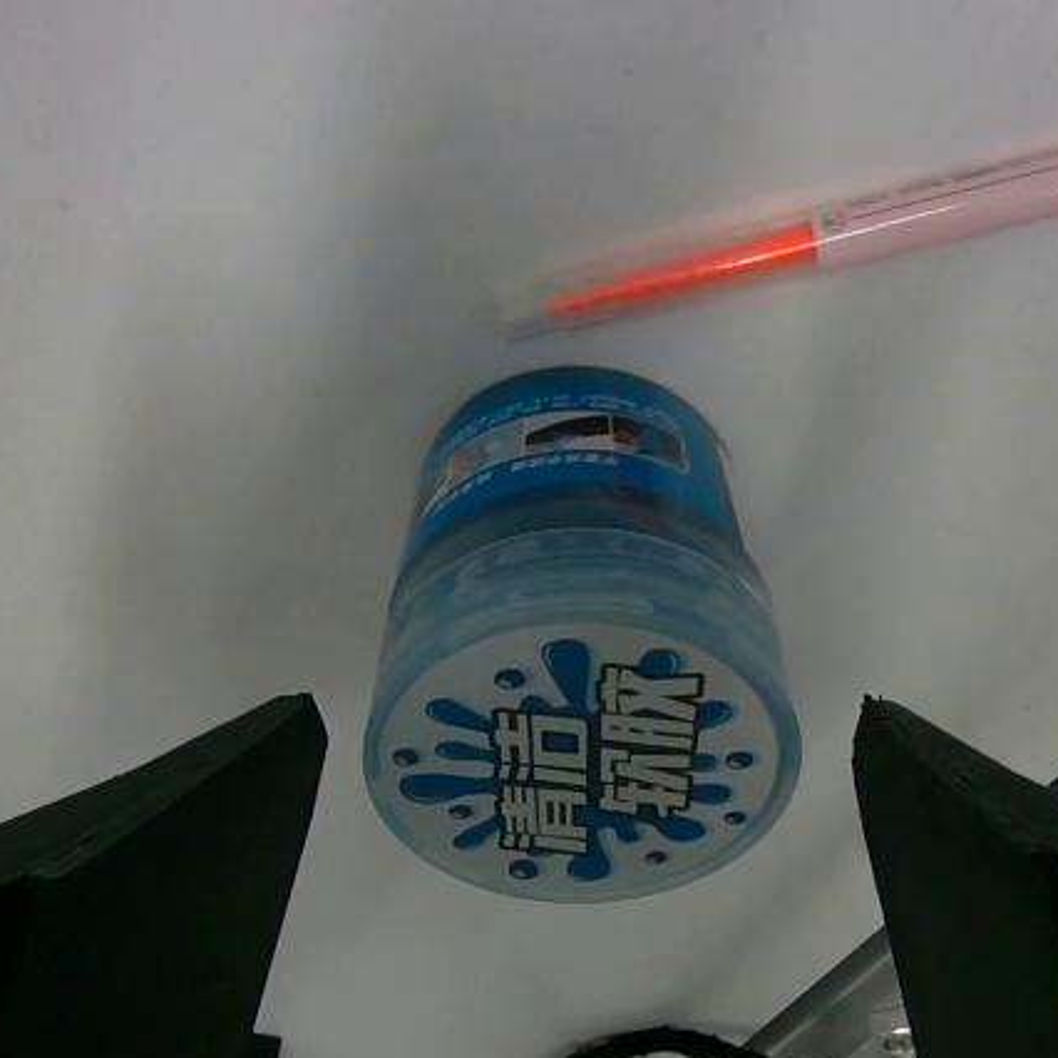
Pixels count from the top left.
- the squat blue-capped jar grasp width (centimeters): 6
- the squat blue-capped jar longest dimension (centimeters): 9
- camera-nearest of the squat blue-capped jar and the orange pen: squat blue-capped jar
